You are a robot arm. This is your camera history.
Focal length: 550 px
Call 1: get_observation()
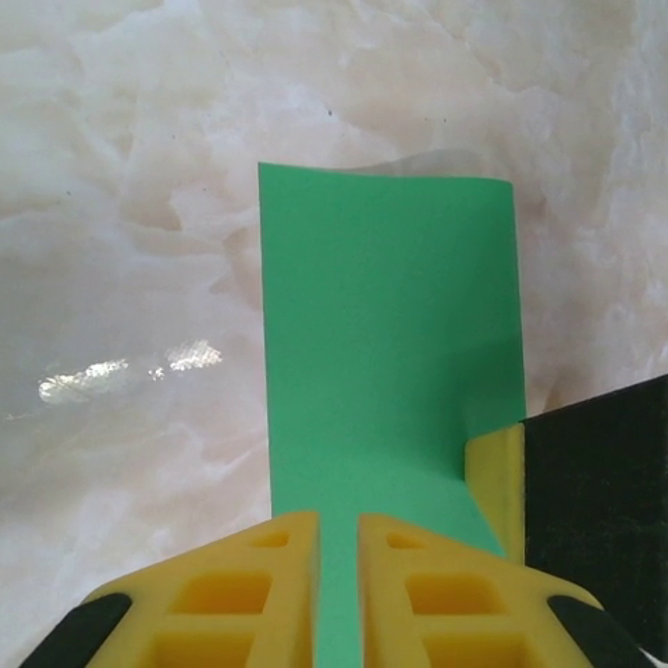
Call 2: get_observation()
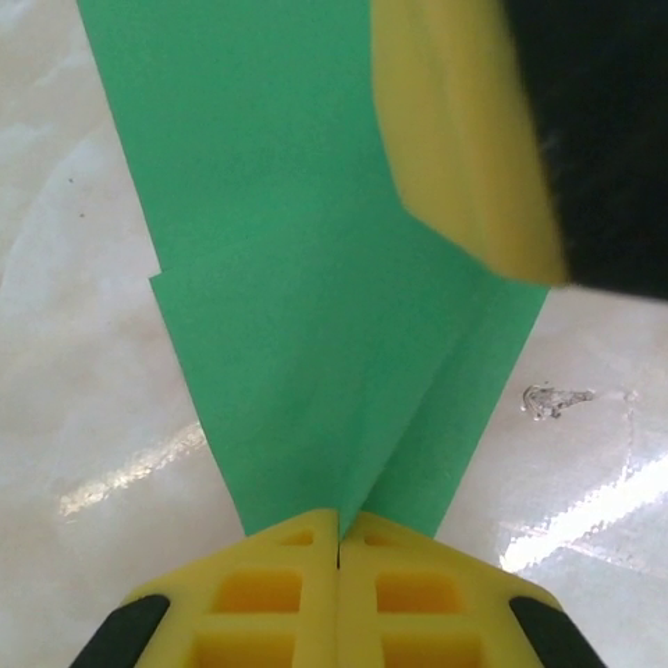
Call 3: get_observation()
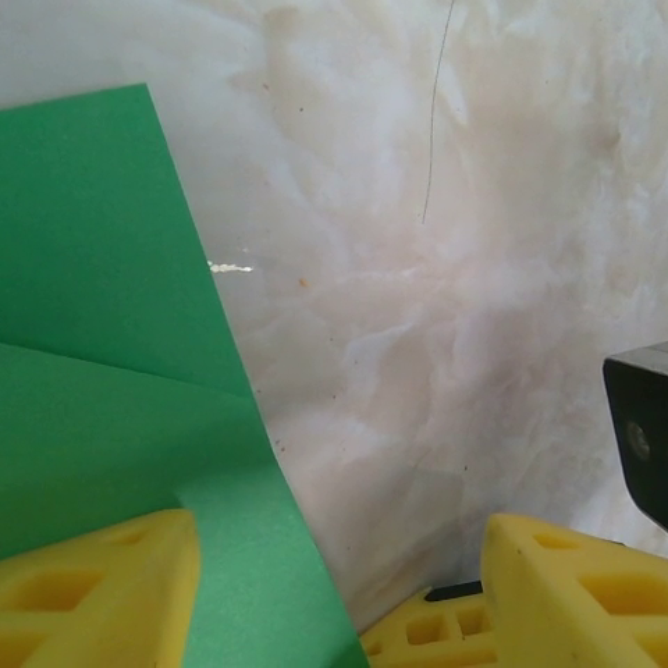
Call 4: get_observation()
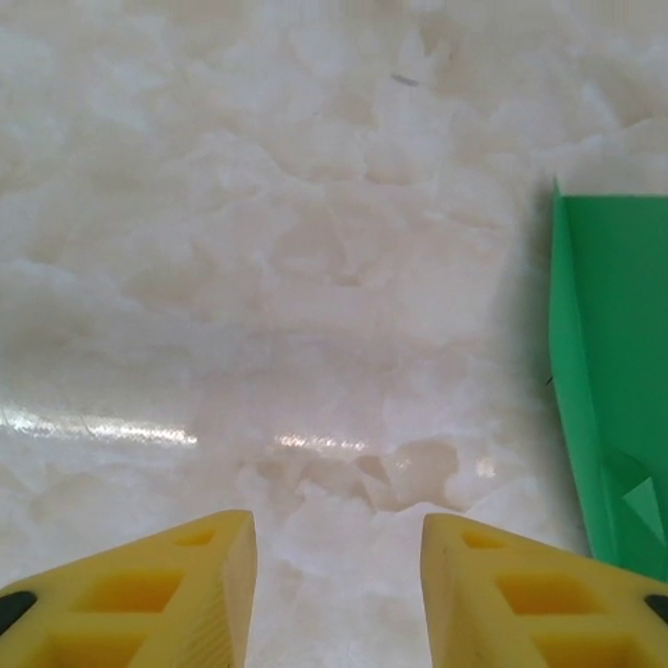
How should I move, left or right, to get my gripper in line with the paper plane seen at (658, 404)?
Right
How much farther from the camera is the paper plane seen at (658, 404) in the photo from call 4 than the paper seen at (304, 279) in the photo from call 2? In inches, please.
3.3 inches
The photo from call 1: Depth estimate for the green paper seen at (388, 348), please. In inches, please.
Around 6.8 inches
